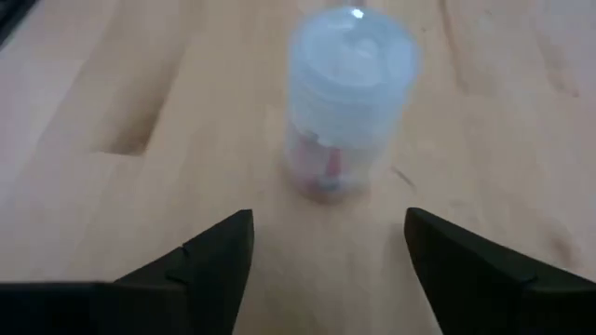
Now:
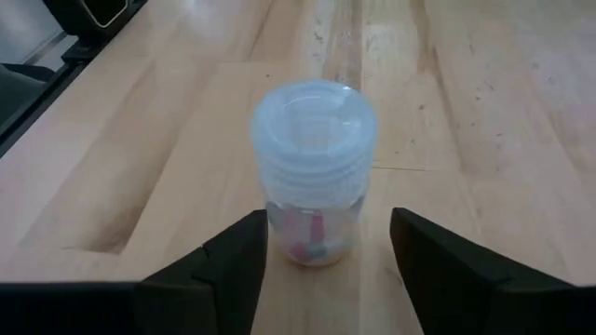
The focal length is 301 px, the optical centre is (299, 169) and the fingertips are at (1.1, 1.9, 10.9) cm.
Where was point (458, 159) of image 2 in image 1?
[456, 83]
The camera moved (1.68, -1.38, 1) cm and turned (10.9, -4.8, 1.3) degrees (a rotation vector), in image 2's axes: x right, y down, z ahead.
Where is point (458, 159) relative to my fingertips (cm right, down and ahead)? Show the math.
Same point in image 1: (456, 83)
Lens distortion: small
Without the rotation = (456, 83) rotated by (-10.9, 4.8, -1.3) degrees = (482, 136)
Parallax in x = 482 - 458 = 24 px
Pixels from centre = 482 - 299 = 183 px
Depth = (focal length * move right - pixels from centre * move ahead) / parallax = (301 * 1.68 - 183 * 1) / 24 = (505.68 - 183) / 24 = 322.68 / 24 = 13.4 cm
Right of the camera = (x - centre x) * depth / focal length = (458 - 299) * 13.4 / 301 = 7.1 cm
Down from the camera = (y - centre y) * depth / focal length = (159 - 169) * 13.4 / 301 = -0.4 cm
Offset = (right, down, depth) - fingertips = (7.1, -0.4, 13.4) - (1.1, 1.9, 10.9) = (6.0, -2.3, 2.5) cm
Would the fingertips close on that exact spot? no
